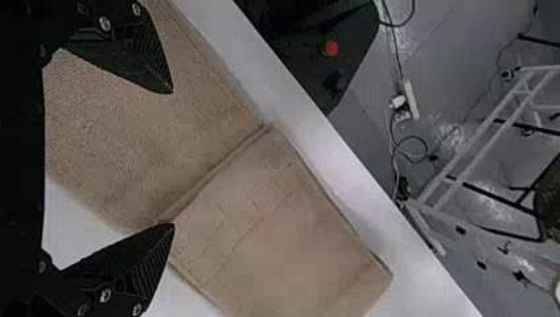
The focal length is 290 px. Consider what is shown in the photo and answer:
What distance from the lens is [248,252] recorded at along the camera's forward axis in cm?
30.7

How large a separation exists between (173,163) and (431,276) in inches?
16.93

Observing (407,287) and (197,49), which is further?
(407,287)

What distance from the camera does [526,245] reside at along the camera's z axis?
2.029 m

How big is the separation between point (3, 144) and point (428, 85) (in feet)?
5.400

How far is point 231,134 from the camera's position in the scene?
11.22 inches

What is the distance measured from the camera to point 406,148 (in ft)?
4.881

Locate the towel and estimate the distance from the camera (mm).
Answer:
[271,223], 315 mm

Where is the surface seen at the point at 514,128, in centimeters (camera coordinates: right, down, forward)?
(147.0, -18.2, 181.4)

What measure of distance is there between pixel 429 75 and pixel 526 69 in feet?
1.962

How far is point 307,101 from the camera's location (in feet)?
1.029

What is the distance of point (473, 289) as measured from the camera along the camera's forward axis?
197.2cm

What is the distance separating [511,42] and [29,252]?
7.192 ft

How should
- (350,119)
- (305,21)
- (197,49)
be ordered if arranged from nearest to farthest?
1. (197,49)
2. (305,21)
3. (350,119)

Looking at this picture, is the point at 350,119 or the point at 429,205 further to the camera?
the point at 429,205

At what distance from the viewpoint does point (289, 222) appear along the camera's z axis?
0.326 m

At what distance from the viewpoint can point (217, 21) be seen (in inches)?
10.39

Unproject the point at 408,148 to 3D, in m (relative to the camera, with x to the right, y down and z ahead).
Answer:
(0.651, -0.046, 1.495)
